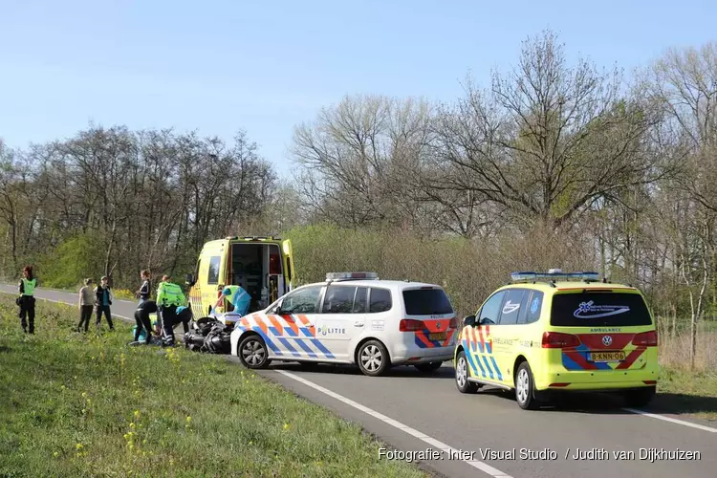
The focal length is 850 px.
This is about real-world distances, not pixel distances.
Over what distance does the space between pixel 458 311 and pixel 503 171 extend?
10875 millimetres

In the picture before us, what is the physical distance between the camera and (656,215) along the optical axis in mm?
27453

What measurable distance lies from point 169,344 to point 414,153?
21511 millimetres

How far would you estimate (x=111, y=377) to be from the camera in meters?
12.8

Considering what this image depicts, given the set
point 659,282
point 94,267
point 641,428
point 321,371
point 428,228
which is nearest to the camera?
point 641,428

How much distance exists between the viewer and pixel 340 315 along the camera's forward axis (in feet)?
50.8

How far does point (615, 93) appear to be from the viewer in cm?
3144

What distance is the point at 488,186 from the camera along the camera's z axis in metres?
34.2

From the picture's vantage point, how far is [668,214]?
1062 inches

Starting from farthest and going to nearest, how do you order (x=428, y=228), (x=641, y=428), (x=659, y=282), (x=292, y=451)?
(x=428, y=228), (x=659, y=282), (x=641, y=428), (x=292, y=451)

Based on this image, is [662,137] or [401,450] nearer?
[401,450]

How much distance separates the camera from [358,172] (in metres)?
52.7

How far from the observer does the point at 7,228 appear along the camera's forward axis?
7050cm

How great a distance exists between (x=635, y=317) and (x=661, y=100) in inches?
996

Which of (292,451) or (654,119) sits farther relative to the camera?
(654,119)

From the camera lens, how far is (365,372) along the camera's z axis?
49.9ft

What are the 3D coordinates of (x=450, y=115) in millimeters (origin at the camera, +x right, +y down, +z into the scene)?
(3676, -4933, 33781)

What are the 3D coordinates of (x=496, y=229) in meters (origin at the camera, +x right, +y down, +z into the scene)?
(4.69, -0.31, 28.78)

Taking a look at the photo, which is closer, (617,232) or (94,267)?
(617,232)

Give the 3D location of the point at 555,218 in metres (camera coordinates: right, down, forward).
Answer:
(7.21, -0.75, 30.95)

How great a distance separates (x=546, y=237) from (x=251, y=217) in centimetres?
3579

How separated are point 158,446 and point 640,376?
6.19m

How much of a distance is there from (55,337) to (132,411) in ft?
34.7
